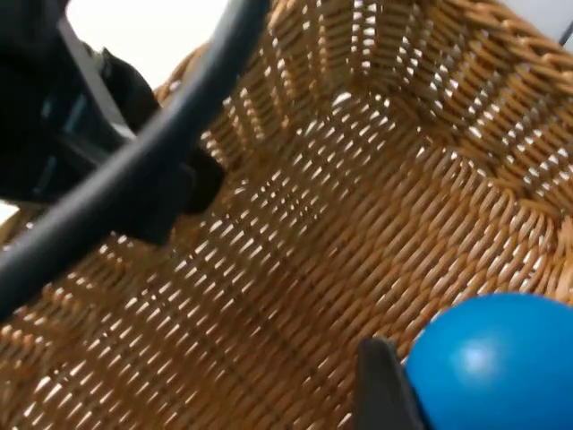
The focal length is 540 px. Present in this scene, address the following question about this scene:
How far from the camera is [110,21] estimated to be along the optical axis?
44.2 centimetres

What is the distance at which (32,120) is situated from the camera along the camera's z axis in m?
0.131

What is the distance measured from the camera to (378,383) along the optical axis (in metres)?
0.095

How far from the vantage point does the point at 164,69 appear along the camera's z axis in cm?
42.5

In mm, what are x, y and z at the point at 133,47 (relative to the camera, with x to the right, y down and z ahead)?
(-119, -145, 433)

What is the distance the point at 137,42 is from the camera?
1.428 feet

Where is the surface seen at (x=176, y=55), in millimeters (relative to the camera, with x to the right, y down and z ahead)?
(-85, -138, 432)

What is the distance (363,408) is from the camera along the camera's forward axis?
8.8 centimetres

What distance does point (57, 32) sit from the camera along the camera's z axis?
124 mm

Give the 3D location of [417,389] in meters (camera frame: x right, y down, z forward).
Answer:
(0.024, 0.029, 0.101)

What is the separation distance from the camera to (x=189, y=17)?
44.8cm

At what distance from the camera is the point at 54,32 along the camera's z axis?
0.123m
